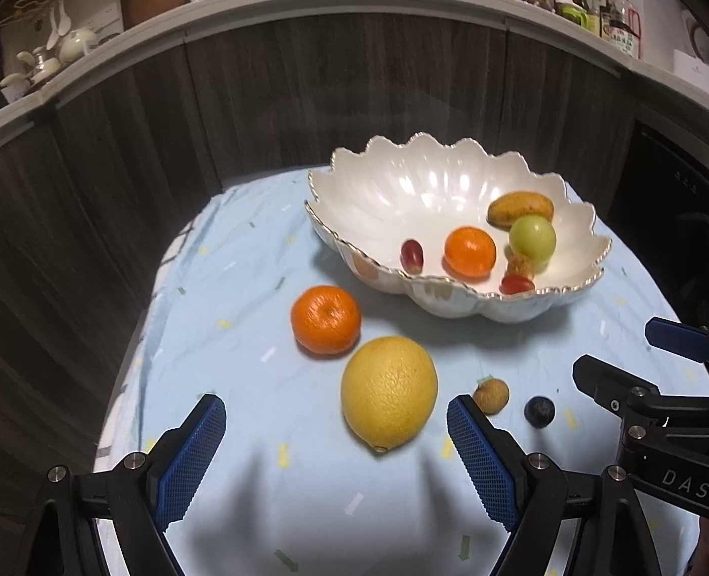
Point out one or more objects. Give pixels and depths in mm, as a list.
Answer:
- small brown fruit [491, 396]: 169 mm
- cloth-covered table [250, 253]: 295 mm
- dark blue berry [539, 411]: 163 mm
- mandarin [325, 318]: 195 mm
- yellow lemon [388, 392]: 143 mm
- white scalloped bowl [380, 193]: 341 mm

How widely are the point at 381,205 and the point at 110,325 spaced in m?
0.757

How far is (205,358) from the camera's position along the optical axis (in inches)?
8.15

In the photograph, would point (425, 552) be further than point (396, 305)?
No

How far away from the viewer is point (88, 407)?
1.584ft

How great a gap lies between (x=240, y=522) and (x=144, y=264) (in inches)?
30.21

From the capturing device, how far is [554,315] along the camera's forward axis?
9.10 inches

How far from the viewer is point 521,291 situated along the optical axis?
22.6 cm

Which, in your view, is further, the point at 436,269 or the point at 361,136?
the point at 361,136

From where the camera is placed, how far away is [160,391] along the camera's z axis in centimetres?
18.4

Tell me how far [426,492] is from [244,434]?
11.5 cm

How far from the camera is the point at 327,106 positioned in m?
0.500

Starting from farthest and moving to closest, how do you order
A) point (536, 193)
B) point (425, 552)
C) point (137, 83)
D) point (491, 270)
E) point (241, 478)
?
point (137, 83) → point (536, 193) → point (491, 270) → point (241, 478) → point (425, 552)

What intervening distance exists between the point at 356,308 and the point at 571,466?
0.186 meters

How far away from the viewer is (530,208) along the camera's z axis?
0.909 ft

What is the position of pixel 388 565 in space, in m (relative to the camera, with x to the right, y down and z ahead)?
(0.021, 0.141, 0.111)

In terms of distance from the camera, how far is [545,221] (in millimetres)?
245

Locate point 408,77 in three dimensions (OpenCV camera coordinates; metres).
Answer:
(0.104, -0.390, 0.470)
